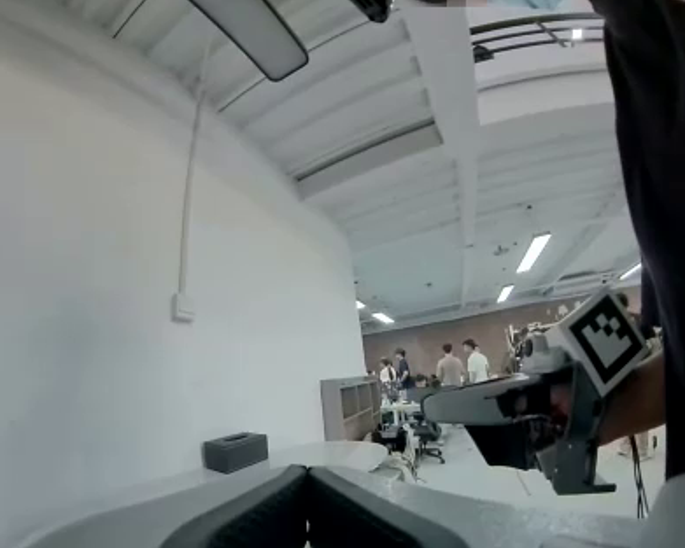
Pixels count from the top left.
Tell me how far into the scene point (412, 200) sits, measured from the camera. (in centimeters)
roughly 281cm
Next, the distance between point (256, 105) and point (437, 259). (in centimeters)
roughly 348cm
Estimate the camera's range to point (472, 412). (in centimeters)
roughly 18cm
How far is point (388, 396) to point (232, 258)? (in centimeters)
roughly 424cm
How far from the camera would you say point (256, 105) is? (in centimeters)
roughly 155cm
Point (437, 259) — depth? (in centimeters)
roughly 426cm
